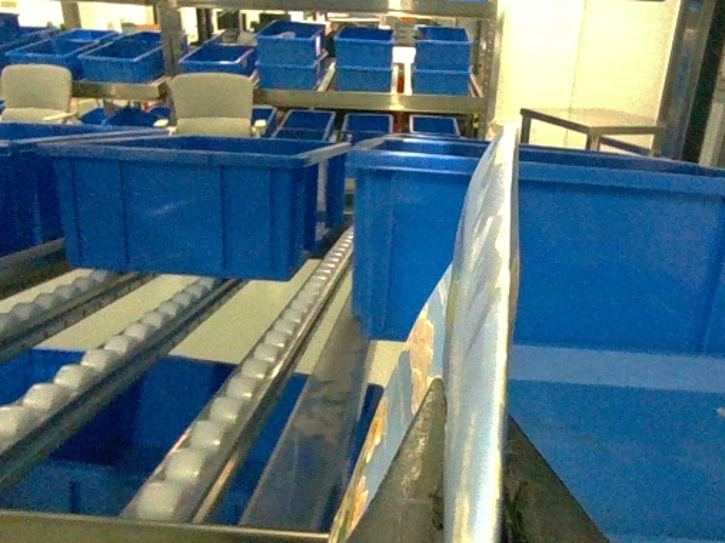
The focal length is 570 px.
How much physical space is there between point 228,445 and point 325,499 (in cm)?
12.7

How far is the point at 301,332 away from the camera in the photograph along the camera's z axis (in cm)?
63.3

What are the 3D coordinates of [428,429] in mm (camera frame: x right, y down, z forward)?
(9, 22, 81)

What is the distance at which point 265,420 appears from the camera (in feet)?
1.66

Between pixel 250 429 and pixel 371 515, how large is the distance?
0.41 meters

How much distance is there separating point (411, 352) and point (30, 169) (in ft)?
2.70

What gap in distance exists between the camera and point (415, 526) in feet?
0.22

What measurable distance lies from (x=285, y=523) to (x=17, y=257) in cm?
65.8

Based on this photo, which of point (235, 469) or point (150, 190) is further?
point (150, 190)

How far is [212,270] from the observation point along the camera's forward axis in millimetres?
792

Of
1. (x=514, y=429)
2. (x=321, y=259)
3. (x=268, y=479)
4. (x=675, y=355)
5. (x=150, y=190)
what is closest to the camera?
(x=514, y=429)

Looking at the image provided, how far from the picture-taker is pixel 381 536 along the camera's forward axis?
65 mm

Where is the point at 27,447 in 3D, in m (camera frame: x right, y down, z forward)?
(-0.242, 0.129, 0.438)

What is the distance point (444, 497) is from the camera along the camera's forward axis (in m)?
0.07

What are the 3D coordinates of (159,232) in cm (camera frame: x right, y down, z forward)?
(-26.8, -5.3, 78.4)

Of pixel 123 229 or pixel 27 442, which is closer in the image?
pixel 27 442

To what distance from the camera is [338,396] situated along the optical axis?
425mm

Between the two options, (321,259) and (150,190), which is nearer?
(150,190)

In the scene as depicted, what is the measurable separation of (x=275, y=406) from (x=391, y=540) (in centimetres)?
50.1

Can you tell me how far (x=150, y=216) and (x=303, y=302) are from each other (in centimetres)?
24.5

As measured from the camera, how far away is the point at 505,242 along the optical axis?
3.35 inches

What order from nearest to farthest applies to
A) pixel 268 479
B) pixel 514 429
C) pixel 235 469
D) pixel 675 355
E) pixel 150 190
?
pixel 514 429, pixel 268 479, pixel 235 469, pixel 675 355, pixel 150 190

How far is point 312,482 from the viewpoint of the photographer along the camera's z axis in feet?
1.08
